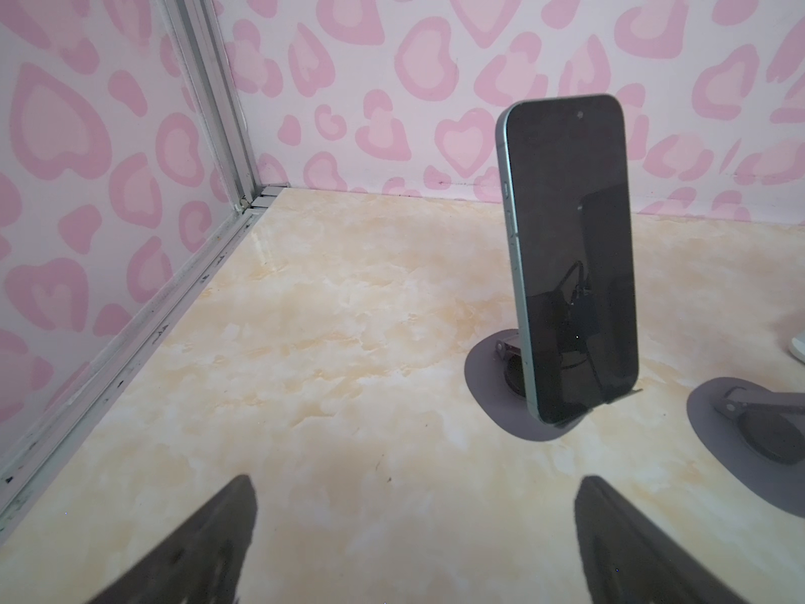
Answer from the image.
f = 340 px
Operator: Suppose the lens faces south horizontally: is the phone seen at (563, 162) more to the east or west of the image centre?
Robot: west
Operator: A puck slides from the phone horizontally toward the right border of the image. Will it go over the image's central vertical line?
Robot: no
